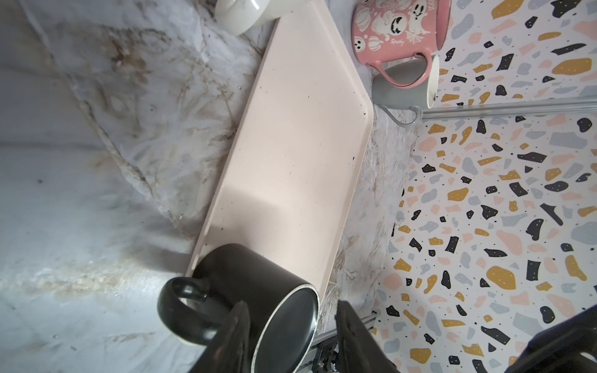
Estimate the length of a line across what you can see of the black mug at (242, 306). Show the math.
Physical size ≈ 12.4 cm
Edges: (182, 277), (311, 341)
Apparent size = √((311 - 182)² + (341 - 277)²) = 144 px
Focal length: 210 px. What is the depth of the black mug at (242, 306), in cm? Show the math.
Depth = focal length × physical size / apparent size = 210 × 12.4 / 144 = 18.1 cm
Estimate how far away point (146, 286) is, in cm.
17.2
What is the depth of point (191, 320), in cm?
12.5
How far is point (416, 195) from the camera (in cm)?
78.1
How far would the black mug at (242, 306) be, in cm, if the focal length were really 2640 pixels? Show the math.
Depth = focal length × physical size / apparent size = 2640 × 12.4 / 144 = 227.3 cm
